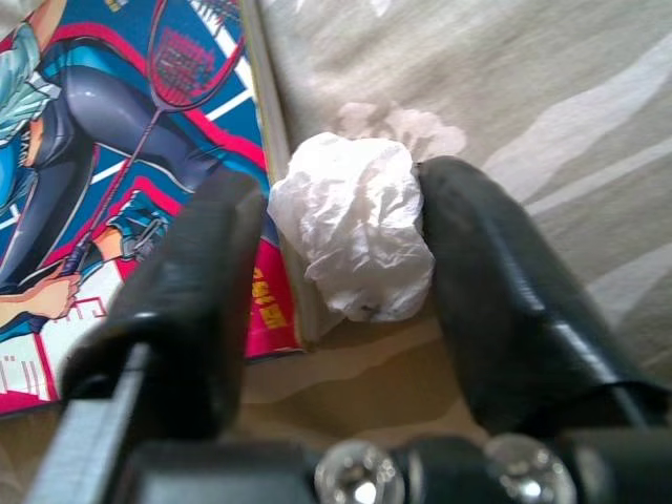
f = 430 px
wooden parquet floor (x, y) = Not in view
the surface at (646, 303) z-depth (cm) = 9.1
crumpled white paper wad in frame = Y
